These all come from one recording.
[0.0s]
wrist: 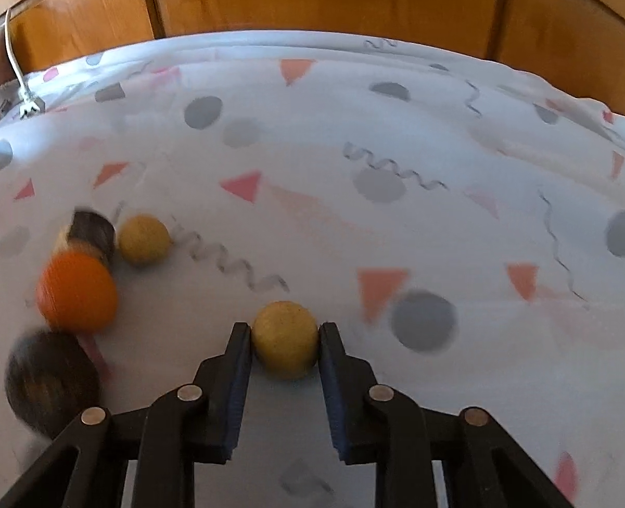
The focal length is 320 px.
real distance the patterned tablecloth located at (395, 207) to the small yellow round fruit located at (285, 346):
100 mm
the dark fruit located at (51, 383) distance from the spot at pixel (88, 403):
16 mm
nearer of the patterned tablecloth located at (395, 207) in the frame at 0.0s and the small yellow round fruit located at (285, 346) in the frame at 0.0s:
the small yellow round fruit
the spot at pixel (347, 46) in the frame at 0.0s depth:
265 mm
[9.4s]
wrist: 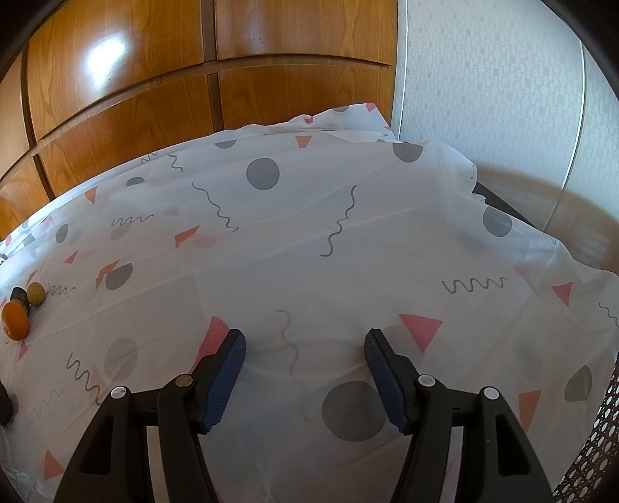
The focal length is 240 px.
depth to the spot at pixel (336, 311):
131 mm
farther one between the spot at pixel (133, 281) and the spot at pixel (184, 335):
the spot at pixel (133, 281)
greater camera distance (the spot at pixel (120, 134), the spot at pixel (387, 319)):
the spot at pixel (120, 134)
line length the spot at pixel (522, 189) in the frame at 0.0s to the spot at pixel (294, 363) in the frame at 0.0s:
161 mm
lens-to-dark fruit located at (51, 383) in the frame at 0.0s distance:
81 mm
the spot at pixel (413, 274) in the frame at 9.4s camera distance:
149 mm
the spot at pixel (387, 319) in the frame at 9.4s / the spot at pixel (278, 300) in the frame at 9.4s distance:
63 mm
